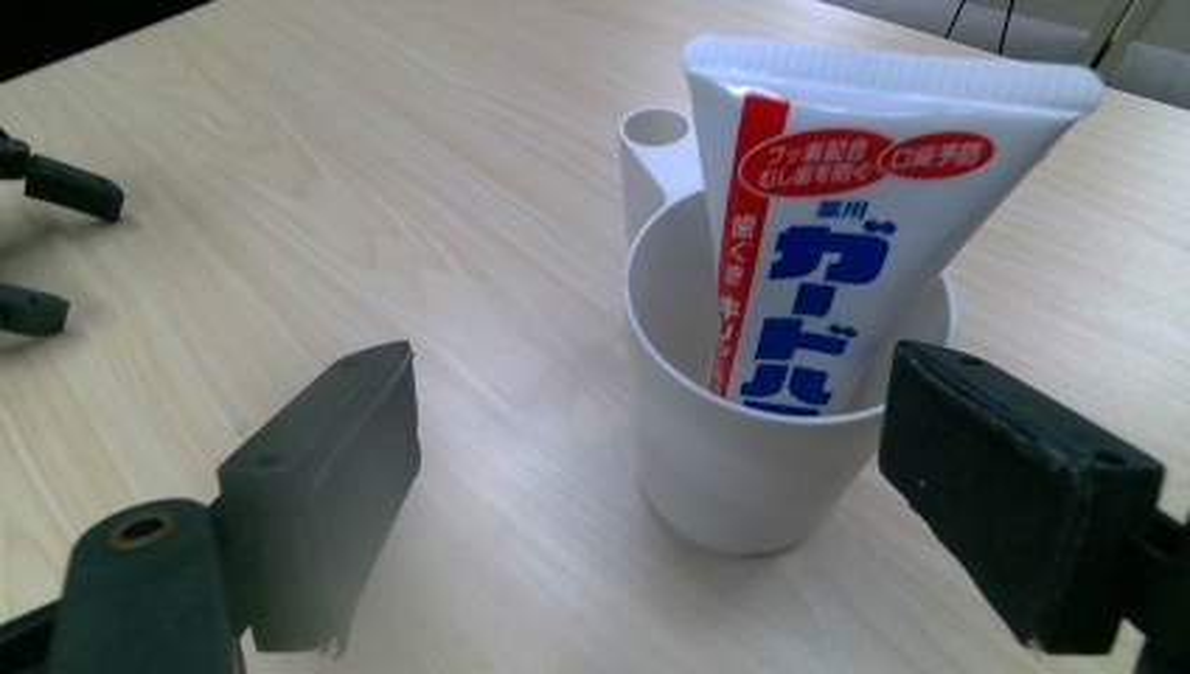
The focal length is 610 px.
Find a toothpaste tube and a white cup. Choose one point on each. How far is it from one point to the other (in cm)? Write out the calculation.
Toothpaste tube: at (868, 147), depth ≈ 9.9 cm
White cup: at (745, 470), depth ≈ 14.1 cm
Gap across the image ≈ 6.3 cm
Depth gap = 14.1 − 9.9 = 4.2 cm
Total distance = √(gap across the image² + depth gap²) = √(6.3² + 4.2²) = 7.6 cm
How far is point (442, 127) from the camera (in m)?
0.366
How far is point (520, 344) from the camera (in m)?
0.261
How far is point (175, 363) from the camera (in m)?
0.271
